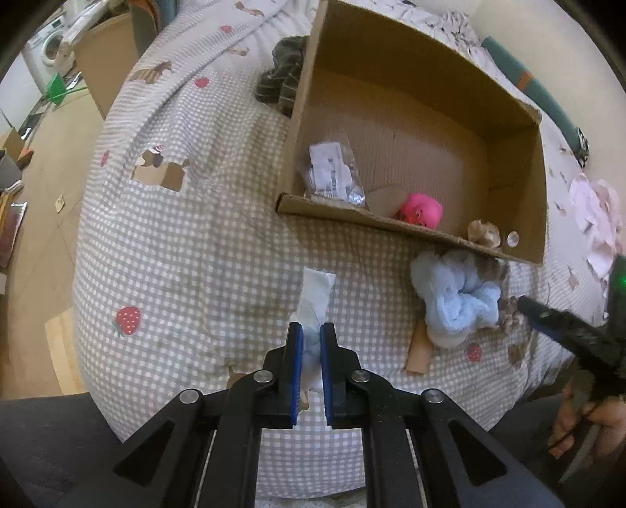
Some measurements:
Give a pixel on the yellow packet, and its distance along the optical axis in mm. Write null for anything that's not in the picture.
null
Check which of the white cloth at (316, 293) and point (349, 279) is farther from the camera. Write null for anything that's not in the picture.
Point (349, 279).
Give the pixel coordinates of a pink toy. Write null for anything that's not in the picture.
(420, 211)
At which pixel can you see a cardboard box, and how far away, in mm? Write null for anything that's not in the picture.
(410, 229), 148 mm
Compute the depth of point (342, 388) in camera coordinates.
70 mm.
Give the pixel coordinates of a fluffy blue cloth. Write null for anything that's not in the picture.
(457, 297)
How far apart, point to point, are point (252, 207) and point (184, 165)?
80 mm.
